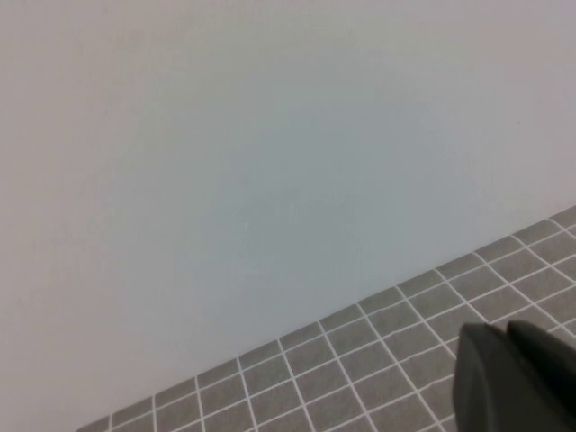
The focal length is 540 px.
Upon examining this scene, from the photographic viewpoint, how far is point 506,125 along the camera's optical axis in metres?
0.49

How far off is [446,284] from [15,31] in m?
0.41

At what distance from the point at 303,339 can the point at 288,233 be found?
0.334 ft

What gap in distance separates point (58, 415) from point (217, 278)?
18.7cm

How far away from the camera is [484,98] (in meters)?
0.47

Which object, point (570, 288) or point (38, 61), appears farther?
point (570, 288)

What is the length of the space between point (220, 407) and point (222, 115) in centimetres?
23.8

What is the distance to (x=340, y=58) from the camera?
0.41 metres

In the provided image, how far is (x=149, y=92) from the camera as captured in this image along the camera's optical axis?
1.236 feet

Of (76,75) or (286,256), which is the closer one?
(76,75)

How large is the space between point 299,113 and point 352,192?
0.09 meters

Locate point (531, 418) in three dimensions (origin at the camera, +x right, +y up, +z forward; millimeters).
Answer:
(34, -27, 74)

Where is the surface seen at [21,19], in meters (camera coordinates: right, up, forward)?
(-0.159, 0.123, 0.330)

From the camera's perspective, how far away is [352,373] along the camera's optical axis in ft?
1.50

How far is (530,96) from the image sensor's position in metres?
0.48

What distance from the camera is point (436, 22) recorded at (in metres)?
0.41

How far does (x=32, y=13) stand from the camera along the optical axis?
33.1 centimetres

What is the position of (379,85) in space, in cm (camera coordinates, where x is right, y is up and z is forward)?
(7.5, 10.9, 42.9)

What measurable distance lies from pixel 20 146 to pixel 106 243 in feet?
0.32

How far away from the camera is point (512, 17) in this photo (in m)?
0.43

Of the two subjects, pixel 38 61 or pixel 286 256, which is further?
pixel 286 256
